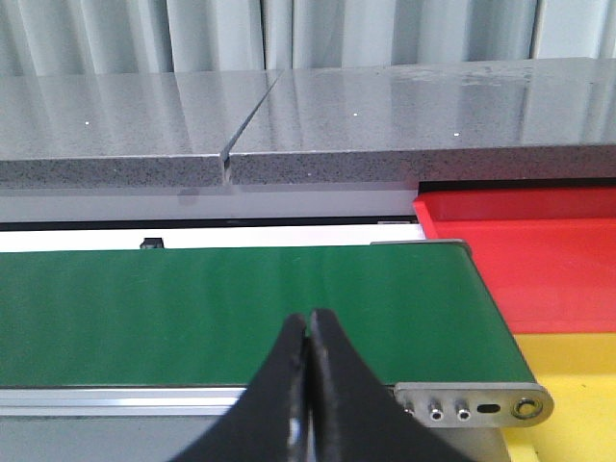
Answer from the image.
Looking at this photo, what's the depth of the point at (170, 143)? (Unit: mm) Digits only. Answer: 570
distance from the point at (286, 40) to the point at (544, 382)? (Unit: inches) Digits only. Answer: 36.5
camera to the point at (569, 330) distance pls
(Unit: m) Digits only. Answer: 0.335
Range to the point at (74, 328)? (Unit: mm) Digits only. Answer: 307
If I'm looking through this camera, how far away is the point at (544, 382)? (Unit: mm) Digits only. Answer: 333
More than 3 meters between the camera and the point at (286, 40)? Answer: nope
